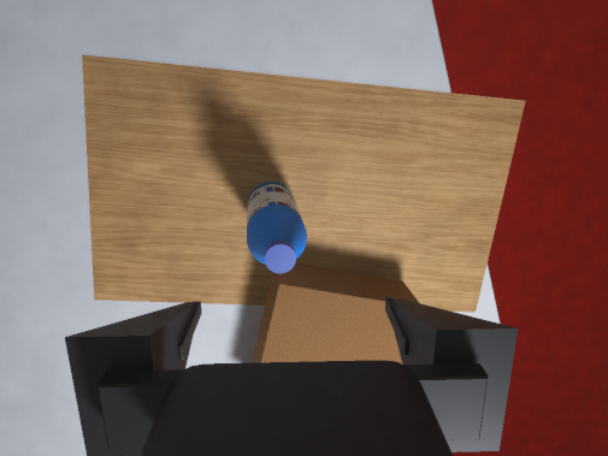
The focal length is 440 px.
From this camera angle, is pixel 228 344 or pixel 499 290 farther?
pixel 499 290

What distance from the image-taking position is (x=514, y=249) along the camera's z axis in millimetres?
1633

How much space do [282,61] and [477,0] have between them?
3.557 feet

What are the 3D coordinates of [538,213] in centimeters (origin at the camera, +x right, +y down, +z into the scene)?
(84.3, -5.2, 159.9)

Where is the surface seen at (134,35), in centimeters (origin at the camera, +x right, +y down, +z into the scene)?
(-20.2, -22.8, 52.6)

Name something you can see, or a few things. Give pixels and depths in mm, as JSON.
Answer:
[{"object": "bottle", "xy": [275, 226], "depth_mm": 451}, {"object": "box", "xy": [328, 317], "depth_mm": 578}]

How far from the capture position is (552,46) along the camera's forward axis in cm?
141.9

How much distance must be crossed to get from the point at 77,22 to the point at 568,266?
5.785 ft

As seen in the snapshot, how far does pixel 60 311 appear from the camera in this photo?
623 millimetres

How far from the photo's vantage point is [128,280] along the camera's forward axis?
2.032ft

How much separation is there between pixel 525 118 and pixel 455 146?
1.049 meters

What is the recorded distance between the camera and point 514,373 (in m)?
1.812

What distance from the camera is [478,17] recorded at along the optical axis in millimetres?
1366

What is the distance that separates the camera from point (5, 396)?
0.654 m

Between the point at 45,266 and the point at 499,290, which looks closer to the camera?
the point at 45,266

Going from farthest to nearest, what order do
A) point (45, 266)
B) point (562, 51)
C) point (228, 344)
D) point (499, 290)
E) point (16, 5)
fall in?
1. point (499, 290)
2. point (562, 51)
3. point (228, 344)
4. point (45, 266)
5. point (16, 5)

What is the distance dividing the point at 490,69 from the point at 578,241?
0.738 m

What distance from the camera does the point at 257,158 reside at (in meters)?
0.587
